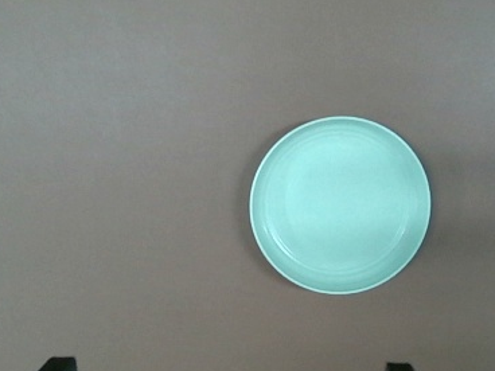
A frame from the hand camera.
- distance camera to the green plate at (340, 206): 596 mm.
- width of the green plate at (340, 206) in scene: 200 mm.
